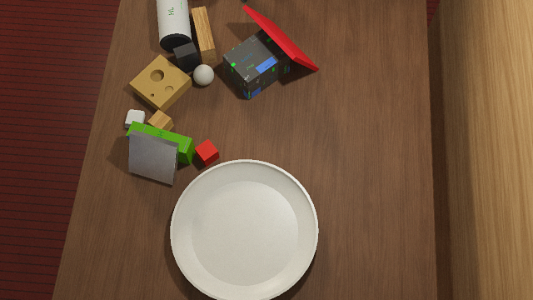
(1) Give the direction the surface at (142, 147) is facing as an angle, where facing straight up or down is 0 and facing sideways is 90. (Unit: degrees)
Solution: 56
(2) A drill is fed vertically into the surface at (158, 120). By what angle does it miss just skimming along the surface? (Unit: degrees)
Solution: 90
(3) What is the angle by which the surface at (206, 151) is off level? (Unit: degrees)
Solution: 0
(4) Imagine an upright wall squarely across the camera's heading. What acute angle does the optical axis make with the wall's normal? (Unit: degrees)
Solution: 67
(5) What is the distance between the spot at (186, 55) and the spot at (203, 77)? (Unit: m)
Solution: 0.05
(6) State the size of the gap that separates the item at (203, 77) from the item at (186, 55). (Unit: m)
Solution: 0.01
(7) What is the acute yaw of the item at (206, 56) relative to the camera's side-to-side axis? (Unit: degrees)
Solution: 77
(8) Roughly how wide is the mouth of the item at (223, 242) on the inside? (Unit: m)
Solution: 0.26
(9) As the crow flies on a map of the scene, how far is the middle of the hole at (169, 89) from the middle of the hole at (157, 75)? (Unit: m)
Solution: 0.04
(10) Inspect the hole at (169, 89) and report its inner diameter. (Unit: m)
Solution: 0.02
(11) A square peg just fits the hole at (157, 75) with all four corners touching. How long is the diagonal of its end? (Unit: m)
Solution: 0.03
